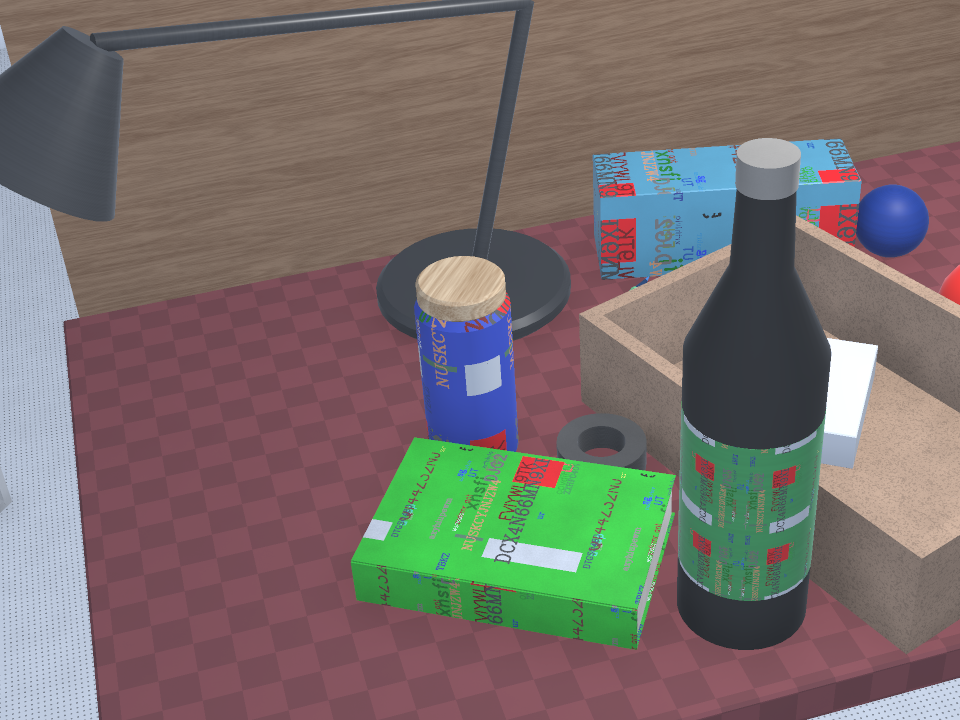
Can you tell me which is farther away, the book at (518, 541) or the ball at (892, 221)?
ball

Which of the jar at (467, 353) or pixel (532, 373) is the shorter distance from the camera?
jar at (467, 353)

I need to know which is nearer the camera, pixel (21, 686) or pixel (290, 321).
pixel (290, 321)

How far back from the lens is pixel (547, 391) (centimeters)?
105.3

